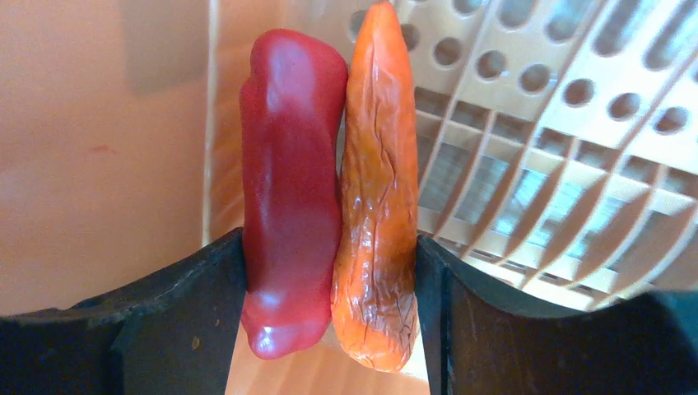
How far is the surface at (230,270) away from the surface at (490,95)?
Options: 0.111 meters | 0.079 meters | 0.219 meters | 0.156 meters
0.111 meters
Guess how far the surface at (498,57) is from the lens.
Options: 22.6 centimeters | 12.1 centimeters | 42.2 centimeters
12.1 centimeters
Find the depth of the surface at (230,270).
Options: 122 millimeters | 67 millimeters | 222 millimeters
122 millimeters
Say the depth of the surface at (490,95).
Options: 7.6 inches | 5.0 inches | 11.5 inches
5.0 inches
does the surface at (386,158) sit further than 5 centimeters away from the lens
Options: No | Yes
Yes
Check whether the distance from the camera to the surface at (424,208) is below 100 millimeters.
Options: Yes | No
No
